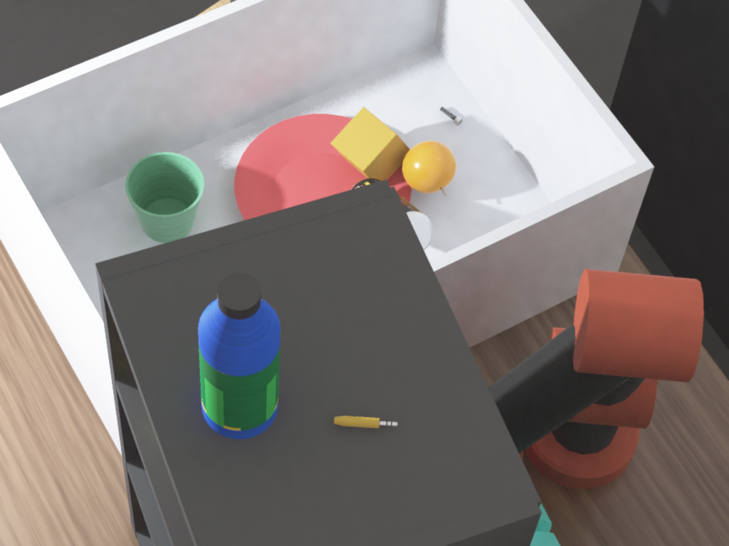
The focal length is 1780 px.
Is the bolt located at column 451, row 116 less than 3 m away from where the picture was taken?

yes

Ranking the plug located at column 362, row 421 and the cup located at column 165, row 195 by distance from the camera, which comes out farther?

the cup

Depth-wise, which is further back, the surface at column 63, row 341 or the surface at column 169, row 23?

the surface at column 169, row 23

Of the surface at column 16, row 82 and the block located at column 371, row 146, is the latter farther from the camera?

no

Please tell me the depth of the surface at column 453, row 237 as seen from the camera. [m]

~2.07 m

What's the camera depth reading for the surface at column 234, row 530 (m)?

~1.31 m

